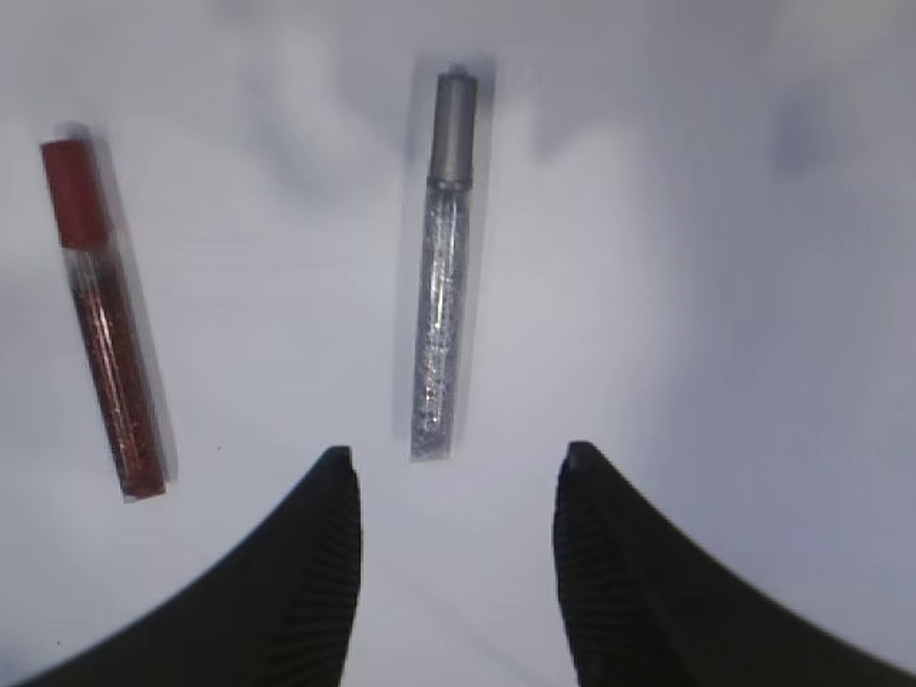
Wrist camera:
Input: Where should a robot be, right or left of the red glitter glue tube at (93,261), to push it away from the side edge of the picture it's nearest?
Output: Left.
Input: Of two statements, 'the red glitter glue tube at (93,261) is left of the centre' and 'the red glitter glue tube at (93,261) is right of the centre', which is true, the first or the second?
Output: The first.
